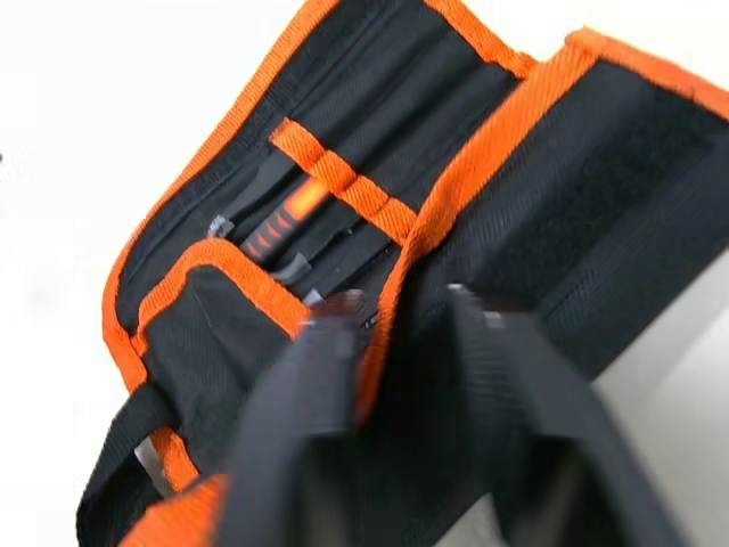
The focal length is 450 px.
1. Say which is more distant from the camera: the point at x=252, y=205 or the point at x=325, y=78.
point at x=325, y=78
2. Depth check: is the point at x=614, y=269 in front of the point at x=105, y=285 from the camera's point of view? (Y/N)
Y
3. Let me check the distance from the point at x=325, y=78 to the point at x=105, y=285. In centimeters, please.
11.3
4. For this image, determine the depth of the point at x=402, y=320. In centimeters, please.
9.8
